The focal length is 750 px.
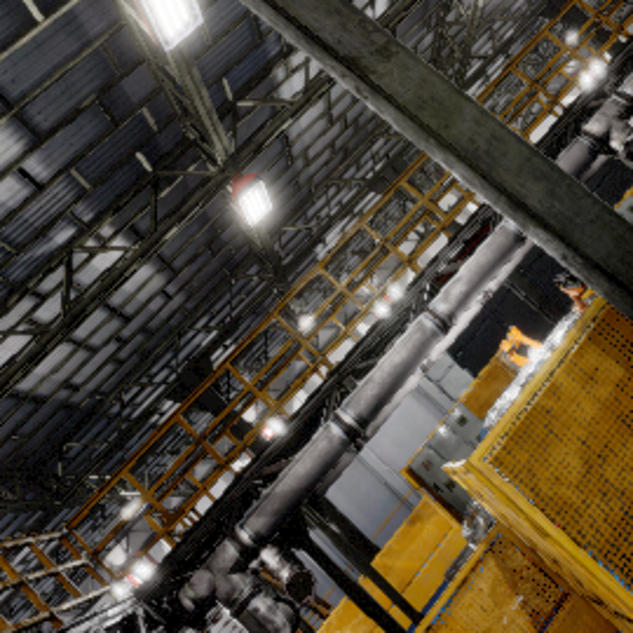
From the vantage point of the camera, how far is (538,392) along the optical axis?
6.08 metres

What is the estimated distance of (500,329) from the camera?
2576 cm

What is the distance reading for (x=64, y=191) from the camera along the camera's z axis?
1230 cm

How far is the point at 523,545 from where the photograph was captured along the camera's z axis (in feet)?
25.5

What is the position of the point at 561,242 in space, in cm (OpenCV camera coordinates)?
(172, -52, 504)

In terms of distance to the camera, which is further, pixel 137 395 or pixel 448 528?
pixel 137 395

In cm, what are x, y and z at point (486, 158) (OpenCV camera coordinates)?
(122, -114, 514)

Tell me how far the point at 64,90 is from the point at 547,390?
7772 millimetres

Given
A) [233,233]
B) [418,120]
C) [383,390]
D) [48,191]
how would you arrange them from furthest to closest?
[233,233] → [48,191] → [383,390] → [418,120]

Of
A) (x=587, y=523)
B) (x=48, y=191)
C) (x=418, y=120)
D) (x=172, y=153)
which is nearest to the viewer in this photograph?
(x=418, y=120)

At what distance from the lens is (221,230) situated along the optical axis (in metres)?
18.3

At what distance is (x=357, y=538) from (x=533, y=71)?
21.8m

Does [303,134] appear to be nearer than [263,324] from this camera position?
No

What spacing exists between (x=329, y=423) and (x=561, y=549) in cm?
554

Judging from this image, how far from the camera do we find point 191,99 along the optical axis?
10.9 metres

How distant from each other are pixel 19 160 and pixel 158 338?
10.3 m

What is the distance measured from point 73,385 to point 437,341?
10371 millimetres

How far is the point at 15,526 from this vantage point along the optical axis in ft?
75.4

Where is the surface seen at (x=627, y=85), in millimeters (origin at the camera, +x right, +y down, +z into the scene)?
(5312, -3934, 11772)

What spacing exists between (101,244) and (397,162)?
983 centimetres

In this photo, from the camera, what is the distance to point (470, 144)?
517 centimetres

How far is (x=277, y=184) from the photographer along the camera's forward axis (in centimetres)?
1907
